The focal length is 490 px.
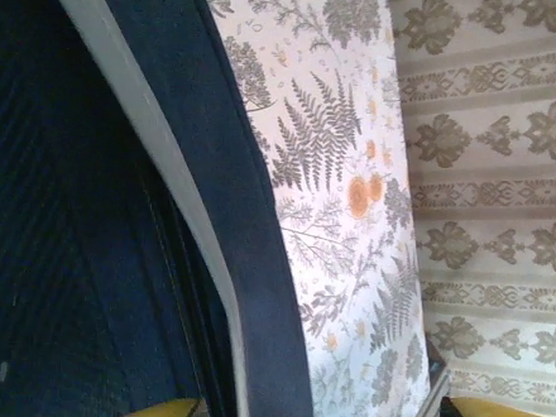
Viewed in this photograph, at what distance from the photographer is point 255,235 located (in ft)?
0.454

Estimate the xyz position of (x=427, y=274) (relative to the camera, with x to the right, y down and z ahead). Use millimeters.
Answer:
(213, 94, 681)

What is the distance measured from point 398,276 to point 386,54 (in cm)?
24.6

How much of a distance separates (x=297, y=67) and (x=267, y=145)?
0.258 ft

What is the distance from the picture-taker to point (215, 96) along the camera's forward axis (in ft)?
0.436

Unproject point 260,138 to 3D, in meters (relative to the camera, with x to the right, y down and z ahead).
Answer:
(-0.012, -0.050, 0.357)

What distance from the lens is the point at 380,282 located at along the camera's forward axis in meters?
0.516

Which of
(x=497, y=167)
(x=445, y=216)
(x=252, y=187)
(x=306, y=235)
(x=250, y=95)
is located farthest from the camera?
(x=445, y=216)

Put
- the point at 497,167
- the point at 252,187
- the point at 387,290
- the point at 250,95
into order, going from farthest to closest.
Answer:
the point at 497,167, the point at 387,290, the point at 250,95, the point at 252,187

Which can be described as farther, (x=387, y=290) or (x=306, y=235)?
(x=387, y=290)

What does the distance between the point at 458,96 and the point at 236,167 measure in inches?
21.02

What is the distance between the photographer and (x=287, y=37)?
38.7 centimetres

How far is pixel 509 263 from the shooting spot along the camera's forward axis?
61.2 cm

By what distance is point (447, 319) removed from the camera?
681mm

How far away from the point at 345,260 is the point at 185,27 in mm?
351

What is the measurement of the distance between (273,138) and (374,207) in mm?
180

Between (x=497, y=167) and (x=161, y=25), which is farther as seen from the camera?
(x=497, y=167)

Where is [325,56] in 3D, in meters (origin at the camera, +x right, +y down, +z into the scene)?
(0.042, -0.131, 0.433)

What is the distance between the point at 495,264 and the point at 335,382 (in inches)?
12.31

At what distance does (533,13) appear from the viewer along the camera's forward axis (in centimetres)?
53.2

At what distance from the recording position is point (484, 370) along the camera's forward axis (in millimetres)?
668

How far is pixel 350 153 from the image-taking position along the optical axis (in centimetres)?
46.7
